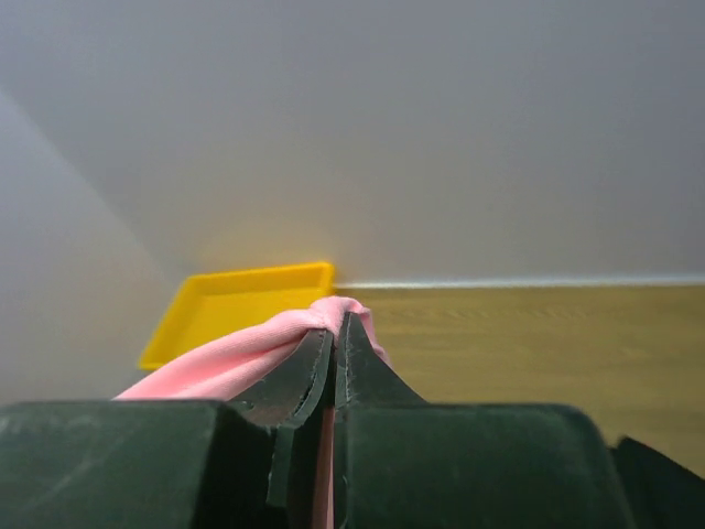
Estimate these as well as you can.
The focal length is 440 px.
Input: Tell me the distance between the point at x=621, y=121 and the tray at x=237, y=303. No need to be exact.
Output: around 78 cm
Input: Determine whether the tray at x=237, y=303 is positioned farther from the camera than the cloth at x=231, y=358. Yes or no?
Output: yes
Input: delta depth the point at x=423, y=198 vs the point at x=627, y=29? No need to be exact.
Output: around 24 cm
